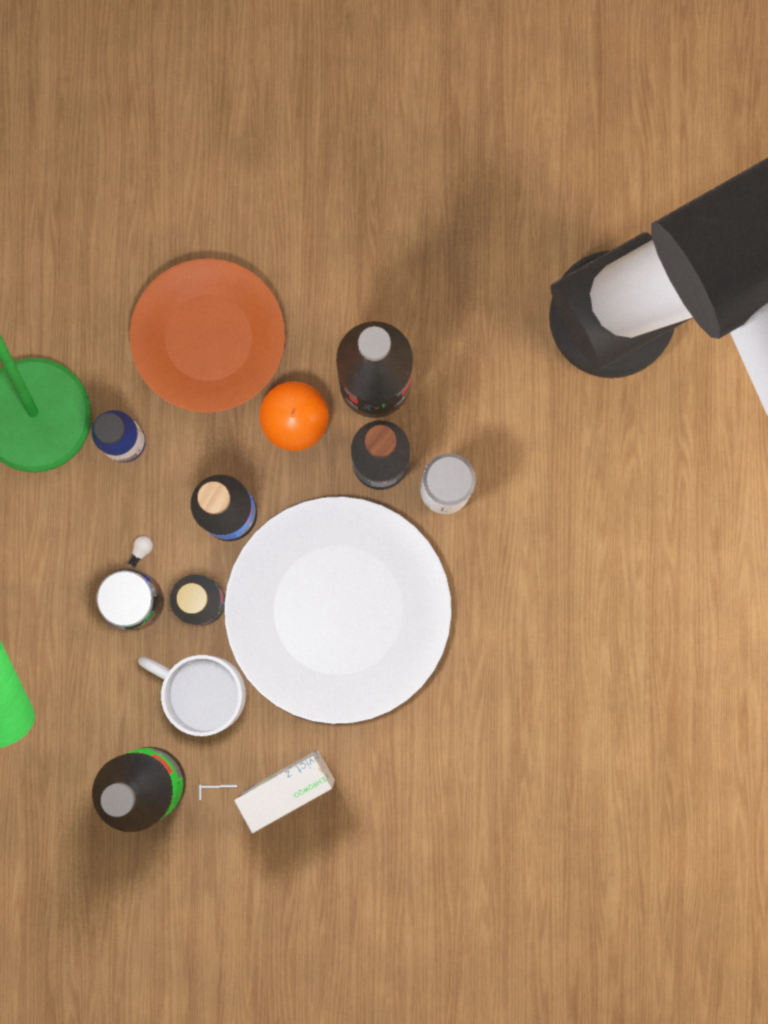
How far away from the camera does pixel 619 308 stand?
209.5 cm

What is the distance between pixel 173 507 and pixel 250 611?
0.139m

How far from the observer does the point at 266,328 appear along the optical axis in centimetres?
237.4

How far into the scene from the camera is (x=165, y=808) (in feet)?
7.104

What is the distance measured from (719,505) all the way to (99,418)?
66.4cm

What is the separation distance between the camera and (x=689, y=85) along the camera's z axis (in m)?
2.406

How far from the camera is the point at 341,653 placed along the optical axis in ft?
7.740

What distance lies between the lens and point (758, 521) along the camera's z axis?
7.789ft

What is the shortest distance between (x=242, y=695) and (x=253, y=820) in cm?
16.2

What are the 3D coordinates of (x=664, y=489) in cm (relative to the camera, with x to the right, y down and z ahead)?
(30.0, -2.4, 237.6)

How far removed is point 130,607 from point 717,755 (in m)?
0.639

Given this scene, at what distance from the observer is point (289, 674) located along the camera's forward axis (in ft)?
7.716

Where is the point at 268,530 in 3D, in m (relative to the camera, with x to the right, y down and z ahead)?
(-0.122, 0.020, 2.352)

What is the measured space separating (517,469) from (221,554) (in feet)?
1.078

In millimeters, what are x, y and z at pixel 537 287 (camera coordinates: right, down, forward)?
(165, -241, 2390)

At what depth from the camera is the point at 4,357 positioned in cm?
217.8

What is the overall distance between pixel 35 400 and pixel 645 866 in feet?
2.667

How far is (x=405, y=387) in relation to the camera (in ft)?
7.372
